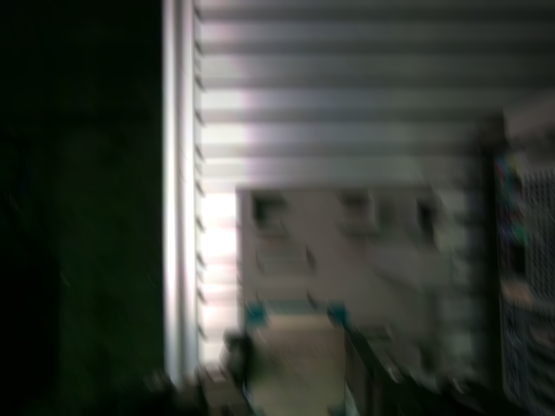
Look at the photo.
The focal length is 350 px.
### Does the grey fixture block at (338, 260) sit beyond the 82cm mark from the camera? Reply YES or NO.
NO

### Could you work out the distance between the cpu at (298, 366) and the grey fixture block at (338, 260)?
approximately 23.8cm

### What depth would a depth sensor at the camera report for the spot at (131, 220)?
approximately 120.4cm

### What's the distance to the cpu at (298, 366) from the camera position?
approximately 14.8cm

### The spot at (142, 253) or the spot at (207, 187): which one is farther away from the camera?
the spot at (142, 253)

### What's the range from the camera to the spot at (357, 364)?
approximately 13.3cm

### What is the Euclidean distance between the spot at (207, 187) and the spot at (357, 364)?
approximately 29.0cm

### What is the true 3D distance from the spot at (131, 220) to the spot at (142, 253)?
approximately 12.2cm

